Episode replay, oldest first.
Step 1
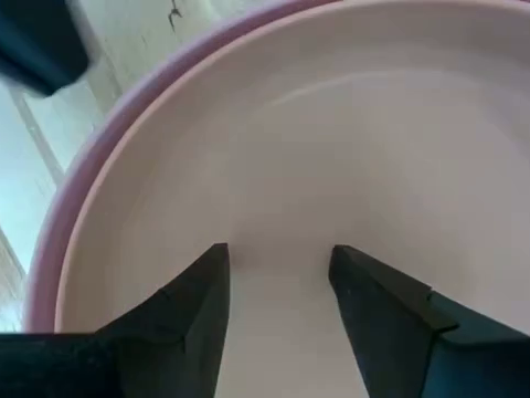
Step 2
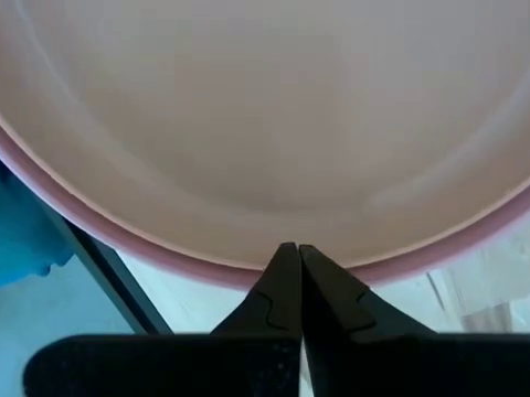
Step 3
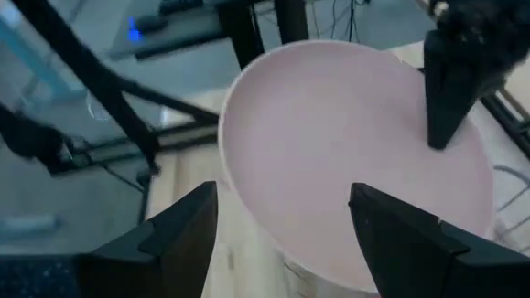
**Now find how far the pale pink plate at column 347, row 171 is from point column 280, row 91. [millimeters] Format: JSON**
{"estimate_mm": 85}

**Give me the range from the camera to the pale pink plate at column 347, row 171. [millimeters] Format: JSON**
{"estimate_mm": 235}

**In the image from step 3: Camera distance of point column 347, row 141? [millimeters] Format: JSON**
{"estimate_mm": 248}

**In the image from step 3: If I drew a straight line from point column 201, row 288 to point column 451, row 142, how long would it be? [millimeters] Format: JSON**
{"estimate_mm": 245}

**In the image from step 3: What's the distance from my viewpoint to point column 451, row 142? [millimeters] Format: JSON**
{"estimate_mm": 251}

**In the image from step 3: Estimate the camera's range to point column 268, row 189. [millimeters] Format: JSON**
{"estimate_mm": 209}

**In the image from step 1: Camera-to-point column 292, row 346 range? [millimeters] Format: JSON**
{"estimate_mm": 132}

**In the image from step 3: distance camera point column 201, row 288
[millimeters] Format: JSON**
{"estimate_mm": 87}

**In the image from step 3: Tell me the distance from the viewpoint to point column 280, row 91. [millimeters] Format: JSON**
{"estimate_mm": 248}

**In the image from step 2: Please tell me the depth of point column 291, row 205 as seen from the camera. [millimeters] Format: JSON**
{"estimate_mm": 149}

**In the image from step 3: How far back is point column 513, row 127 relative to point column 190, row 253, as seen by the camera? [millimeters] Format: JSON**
{"estimate_mm": 466}

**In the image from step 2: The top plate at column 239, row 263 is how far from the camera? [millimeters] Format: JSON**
{"estimate_mm": 131}

